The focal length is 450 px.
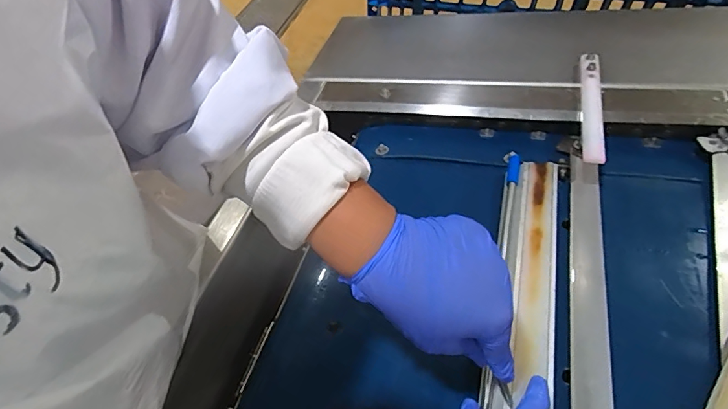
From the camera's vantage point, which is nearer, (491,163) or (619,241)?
(619,241)

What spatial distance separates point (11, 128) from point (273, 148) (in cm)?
13.1

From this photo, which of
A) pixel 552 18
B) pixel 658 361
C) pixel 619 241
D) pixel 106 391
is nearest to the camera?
pixel 106 391

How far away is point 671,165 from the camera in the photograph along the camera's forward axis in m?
0.503

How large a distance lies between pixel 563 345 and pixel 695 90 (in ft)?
1.236

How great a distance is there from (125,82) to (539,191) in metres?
0.396

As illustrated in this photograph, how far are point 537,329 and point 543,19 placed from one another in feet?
1.781

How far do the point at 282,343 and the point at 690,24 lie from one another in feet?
2.212

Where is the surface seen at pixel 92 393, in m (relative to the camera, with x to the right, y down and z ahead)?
(-0.132, 0.092, 0.218)

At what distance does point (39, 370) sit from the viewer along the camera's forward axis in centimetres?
19.1

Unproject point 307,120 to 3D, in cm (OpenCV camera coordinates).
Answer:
(-3.5, -5.3, 28.2)

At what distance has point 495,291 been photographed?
0.896 feet

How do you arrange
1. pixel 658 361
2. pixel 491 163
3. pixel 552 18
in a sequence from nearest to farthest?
pixel 658 361 < pixel 491 163 < pixel 552 18

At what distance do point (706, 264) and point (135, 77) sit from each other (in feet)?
1.608

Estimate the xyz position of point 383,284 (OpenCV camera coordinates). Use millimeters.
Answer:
(12, 47, 267)

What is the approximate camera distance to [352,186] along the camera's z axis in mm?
273

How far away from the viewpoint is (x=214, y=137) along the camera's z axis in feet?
0.837

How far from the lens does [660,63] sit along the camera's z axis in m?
0.576

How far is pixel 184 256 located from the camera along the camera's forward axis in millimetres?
360

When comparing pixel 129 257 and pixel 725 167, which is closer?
pixel 129 257

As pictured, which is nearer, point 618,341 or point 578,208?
point 618,341

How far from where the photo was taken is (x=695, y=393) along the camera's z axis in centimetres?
33.9

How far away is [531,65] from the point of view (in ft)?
2.062
